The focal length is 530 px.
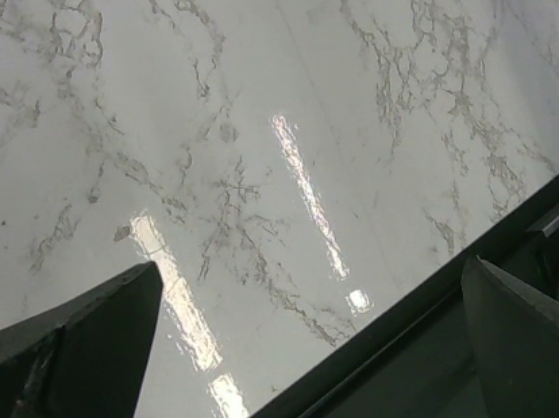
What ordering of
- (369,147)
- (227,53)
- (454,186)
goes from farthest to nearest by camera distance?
(454,186), (369,147), (227,53)

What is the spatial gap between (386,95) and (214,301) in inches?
8.44

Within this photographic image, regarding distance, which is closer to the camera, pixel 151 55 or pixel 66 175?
pixel 66 175

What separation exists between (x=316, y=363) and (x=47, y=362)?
0.964 ft

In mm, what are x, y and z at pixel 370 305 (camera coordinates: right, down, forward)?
(68, 72, 393)

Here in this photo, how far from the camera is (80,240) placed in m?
0.294

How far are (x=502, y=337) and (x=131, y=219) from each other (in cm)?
23.8

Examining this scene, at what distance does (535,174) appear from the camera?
51.4 cm

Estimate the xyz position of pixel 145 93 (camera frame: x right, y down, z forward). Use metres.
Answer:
(-0.080, -0.069, 0.320)

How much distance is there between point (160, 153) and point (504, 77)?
0.356 metres

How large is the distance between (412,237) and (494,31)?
0.237m

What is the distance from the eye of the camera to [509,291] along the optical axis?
112mm

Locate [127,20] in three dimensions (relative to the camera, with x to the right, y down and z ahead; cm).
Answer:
(-9.0, -11.2, 31.8)

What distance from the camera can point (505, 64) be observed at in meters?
0.506

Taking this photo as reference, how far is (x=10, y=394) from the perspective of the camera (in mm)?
79

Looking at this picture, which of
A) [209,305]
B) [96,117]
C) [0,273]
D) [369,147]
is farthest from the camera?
[369,147]

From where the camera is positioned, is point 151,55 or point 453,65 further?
point 453,65

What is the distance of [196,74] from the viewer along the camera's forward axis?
1.107 ft

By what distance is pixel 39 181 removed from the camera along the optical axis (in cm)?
28.7

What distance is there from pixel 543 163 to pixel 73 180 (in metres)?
0.447

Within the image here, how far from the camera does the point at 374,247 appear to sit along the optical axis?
399 mm

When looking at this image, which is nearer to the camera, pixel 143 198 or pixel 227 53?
pixel 143 198

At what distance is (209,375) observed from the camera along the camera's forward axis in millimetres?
325
